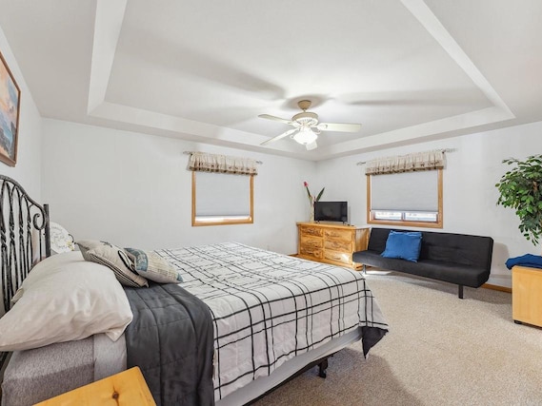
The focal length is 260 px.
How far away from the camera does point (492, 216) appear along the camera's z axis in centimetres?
391

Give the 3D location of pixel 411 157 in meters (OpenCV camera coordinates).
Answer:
(2.39, -0.78, 4.60)

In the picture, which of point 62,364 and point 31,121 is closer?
point 62,364

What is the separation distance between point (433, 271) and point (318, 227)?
7.28 ft

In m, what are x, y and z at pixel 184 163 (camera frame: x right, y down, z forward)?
(-1.42, -0.65, 4.19)

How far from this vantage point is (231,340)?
1.35 metres

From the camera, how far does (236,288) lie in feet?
5.57

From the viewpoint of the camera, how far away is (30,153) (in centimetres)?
240

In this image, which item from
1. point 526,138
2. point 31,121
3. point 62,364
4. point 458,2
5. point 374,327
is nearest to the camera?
point 62,364

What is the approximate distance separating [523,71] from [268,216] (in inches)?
158

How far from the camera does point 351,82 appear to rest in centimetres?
274

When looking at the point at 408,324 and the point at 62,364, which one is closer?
the point at 62,364

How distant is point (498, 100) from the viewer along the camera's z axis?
291cm

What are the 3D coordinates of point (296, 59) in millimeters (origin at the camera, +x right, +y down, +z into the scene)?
(219, -1266, 2311)

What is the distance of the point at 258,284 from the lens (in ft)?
5.85

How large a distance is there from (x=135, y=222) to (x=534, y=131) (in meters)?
5.55

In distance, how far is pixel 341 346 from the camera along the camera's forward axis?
199 cm

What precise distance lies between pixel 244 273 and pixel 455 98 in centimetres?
316

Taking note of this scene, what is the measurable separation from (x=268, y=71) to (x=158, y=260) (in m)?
1.96

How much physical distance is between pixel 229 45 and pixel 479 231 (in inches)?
168

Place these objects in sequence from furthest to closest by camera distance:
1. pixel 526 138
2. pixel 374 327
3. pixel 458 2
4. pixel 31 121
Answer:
pixel 526 138 → pixel 31 121 → pixel 374 327 → pixel 458 2

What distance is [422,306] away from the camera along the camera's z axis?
326 cm

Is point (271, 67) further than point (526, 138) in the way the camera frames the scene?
No
